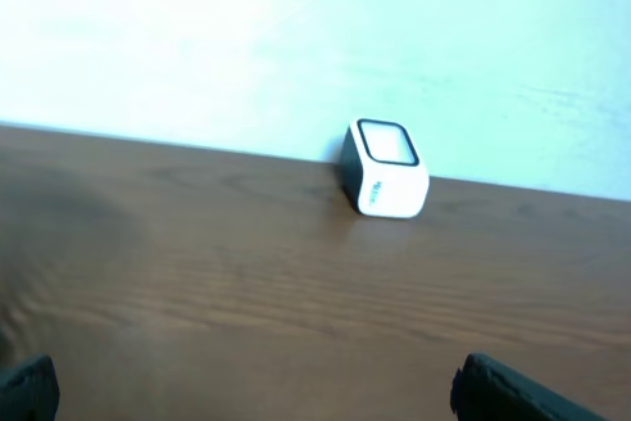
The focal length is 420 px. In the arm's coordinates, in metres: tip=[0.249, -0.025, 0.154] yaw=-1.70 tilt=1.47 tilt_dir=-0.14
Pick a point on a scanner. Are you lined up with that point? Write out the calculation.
Scanner: pixel (387, 185)
Spot straight below the gripper: below the image
Gap right in the image ≈ 0.179 m
Gap up in the image ≈ 0.385 m
Image right, in the arm's axes = (cos(yaw), sin(yaw)) = (cos(-1.70), sin(-1.70)) = (-0.129, -0.992)
Image up, in the arm's axes = (-sin(yaw), cos(yaw)) = (0.992, -0.129)
Move = gap right · image right + gap up · image up = 0.179 · (-0.129, -0.992) + 0.385 · (0.992, -0.129) = (0.359, -0.227) m
Target = tip + move = (0.249, -0.025) + (0.359, -0.227) = (0.608, -0.252) m
Length of the move = √(0.359² + (-0.227)²) = 0.425 m
Lined up (within 0.02 m)? 0.425 ≥ 0.02, so no
